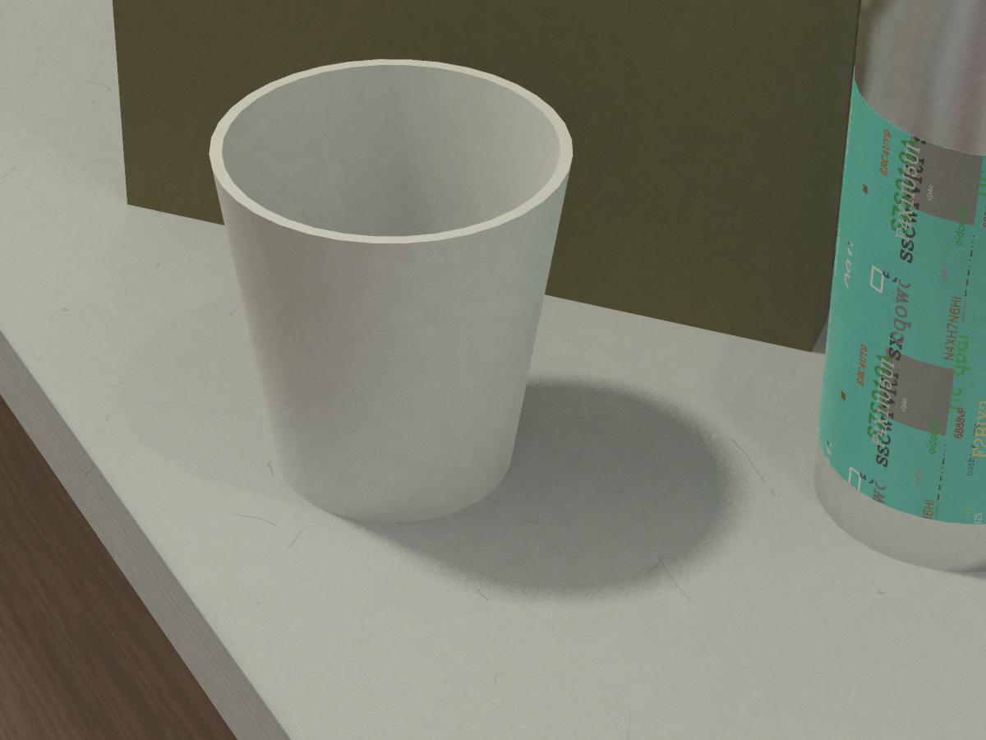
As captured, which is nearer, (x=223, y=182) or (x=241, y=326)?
(x=223, y=182)

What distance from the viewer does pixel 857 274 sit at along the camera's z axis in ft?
2.126

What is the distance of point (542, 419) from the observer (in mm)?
723

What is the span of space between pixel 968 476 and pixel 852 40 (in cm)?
12.5

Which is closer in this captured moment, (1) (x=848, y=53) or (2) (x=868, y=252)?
(2) (x=868, y=252)

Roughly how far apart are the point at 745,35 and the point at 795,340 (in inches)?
3.63

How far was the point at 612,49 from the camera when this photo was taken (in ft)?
2.366

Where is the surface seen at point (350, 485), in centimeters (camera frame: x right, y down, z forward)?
(-3.5, 2.9, 67.9)

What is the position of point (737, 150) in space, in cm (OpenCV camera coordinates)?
(6.5, -5.8, 72.4)

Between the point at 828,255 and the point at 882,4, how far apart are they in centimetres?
13.9

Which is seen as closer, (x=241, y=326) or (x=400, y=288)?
(x=400, y=288)

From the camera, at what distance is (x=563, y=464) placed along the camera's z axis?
0.707 meters

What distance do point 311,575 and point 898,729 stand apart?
0.483ft

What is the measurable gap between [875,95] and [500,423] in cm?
12.9

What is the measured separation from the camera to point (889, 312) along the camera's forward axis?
642 mm

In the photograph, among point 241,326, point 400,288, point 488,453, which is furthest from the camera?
point 241,326

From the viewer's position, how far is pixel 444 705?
631 millimetres

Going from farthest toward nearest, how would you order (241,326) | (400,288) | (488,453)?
1. (241,326)
2. (488,453)
3. (400,288)

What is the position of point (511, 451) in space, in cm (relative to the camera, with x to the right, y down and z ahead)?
(0.5, 2.1, 70.1)

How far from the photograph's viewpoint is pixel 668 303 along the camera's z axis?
75.9 centimetres

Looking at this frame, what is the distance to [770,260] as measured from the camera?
0.739m

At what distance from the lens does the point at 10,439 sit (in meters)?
1.987

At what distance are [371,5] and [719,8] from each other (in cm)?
9.8
